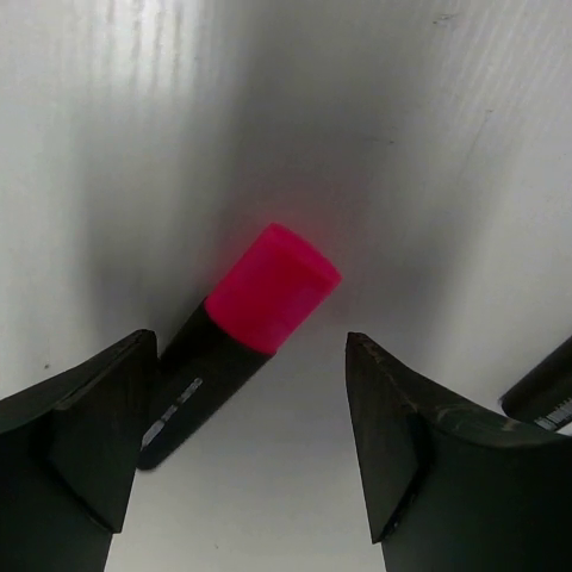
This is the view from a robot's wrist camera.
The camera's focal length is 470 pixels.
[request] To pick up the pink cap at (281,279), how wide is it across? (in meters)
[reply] 0.035
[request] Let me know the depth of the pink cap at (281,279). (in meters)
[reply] 0.129
